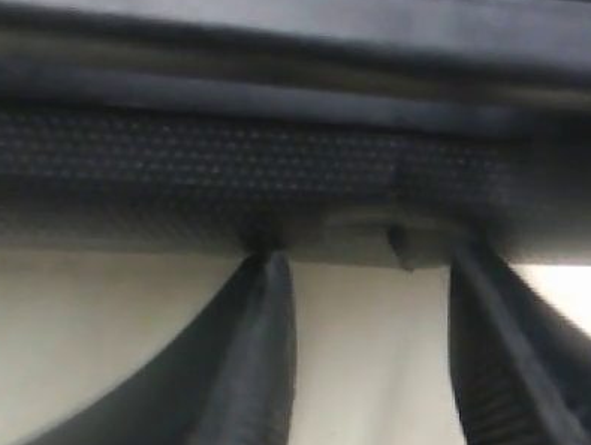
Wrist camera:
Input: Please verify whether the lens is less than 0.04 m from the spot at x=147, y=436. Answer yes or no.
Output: No
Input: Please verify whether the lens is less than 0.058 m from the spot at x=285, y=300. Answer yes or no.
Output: No
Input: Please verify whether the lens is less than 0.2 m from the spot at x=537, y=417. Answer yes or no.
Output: Yes
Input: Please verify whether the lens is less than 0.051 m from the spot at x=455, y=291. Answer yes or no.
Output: No
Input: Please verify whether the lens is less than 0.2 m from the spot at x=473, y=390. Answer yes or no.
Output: Yes
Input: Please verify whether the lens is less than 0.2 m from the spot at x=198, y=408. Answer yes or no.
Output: Yes
